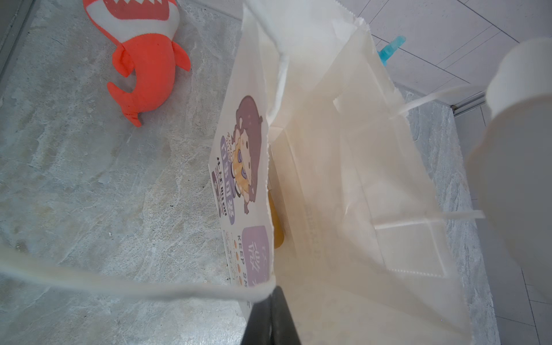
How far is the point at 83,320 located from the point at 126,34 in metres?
0.374

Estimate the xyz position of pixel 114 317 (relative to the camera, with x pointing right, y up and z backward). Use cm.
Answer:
(-21.0, -17.3, -26.4)

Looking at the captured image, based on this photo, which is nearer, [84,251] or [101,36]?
[84,251]

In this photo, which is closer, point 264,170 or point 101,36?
point 264,170

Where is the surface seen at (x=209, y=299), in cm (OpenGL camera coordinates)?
(-9.0, -17.1, -30.4)

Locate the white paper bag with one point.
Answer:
(344, 178)

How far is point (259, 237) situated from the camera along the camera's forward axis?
4.50 inches

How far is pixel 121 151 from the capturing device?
30.9 centimetres

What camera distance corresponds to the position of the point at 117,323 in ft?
0.867

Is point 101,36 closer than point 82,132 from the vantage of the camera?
No

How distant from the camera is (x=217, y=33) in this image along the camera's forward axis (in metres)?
0.421

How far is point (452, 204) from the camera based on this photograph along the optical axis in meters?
0.596

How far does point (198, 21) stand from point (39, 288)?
0.496 meters

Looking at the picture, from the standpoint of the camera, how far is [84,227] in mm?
273

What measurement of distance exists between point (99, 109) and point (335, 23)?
1.188ft

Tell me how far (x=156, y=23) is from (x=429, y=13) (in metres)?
0.602

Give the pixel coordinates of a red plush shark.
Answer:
[145,59]

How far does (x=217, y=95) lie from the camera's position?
0.388m

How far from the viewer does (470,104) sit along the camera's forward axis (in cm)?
70.4
